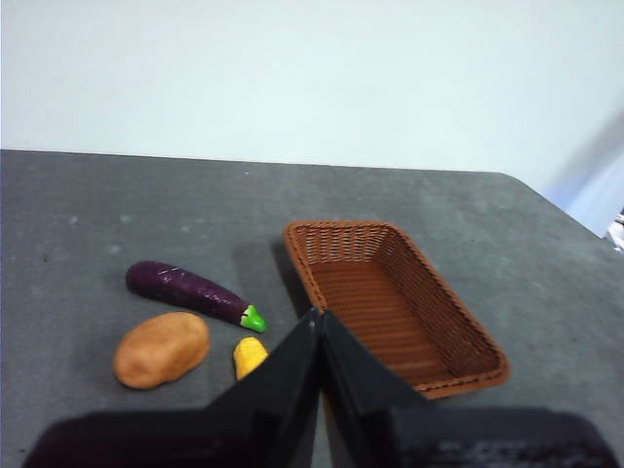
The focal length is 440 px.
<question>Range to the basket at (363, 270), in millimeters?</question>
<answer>Approximately 659 mm</answer>
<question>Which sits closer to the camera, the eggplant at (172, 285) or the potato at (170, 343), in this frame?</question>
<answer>The potato</answer>
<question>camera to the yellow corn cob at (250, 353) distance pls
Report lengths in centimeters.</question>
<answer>Approximately 44.8 cm</answer>
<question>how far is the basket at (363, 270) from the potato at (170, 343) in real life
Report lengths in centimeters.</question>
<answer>Approximately 32.7 cm</answer>
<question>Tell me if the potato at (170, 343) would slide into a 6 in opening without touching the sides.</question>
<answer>Yes</answer>
